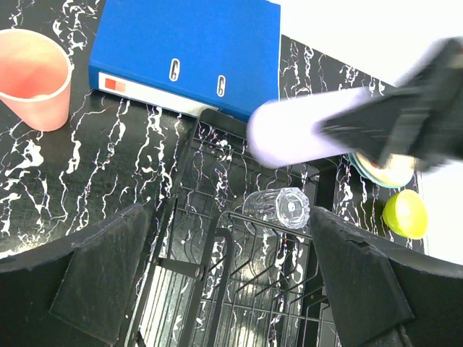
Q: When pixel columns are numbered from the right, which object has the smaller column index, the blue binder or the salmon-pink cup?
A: The blue binder
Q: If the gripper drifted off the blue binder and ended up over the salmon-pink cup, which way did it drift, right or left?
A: Left
